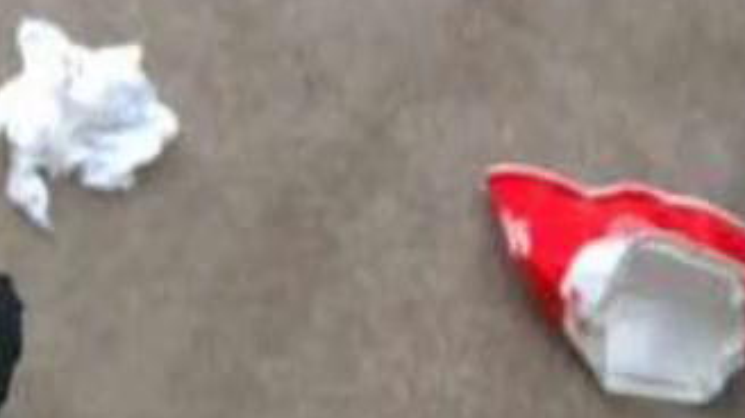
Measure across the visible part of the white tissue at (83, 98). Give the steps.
Physical span ~ 7.5 cm
Opposite edges: (8, 142), (142, 66)
Span in the image = sqrt((142 - 8)**2 + (142 - 66)**2) = 154 px
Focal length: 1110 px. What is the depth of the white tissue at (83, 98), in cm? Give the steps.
Distance = focal length * physical span / span in the image = 1110 * 7.5 / 154 = 54.1 cm
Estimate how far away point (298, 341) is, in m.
0.565
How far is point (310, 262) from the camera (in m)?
0.590
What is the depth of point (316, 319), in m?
0.574
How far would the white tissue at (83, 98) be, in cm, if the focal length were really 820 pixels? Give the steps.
Distance = focal length * physical span / span in the image = 820 * 7.5 / 154 = 39.9 cm
